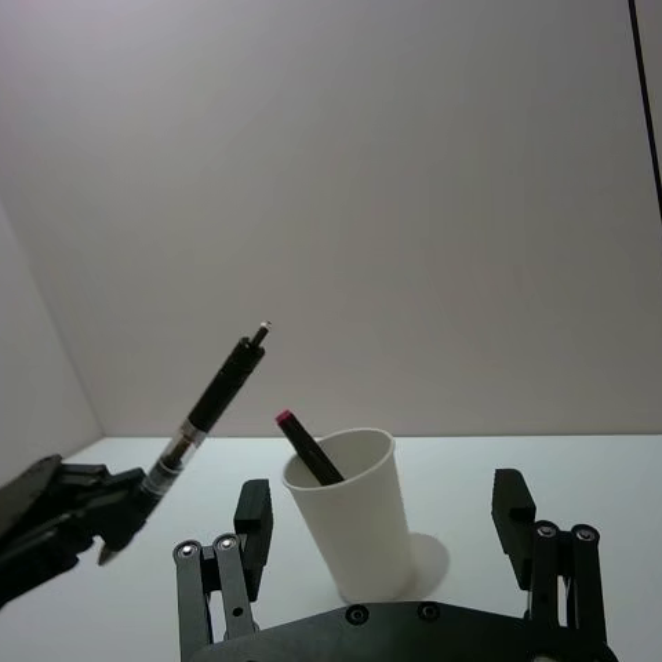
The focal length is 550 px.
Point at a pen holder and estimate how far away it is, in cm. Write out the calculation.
Position in the image: (357, 523)
Opposite edges: (308, 524), (403, 509)
Size in pixels = √((403 − 308)² + (524 − 509)²) = 96 px
Actual size ≈ 7.1 cm
Depth = focal length × actual size ÷ size in pixels = 550 × 7.1 ÷ 96 = 40.7 cm
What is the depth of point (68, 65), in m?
0.688
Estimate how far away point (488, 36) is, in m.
0.467
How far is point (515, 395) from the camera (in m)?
0.583
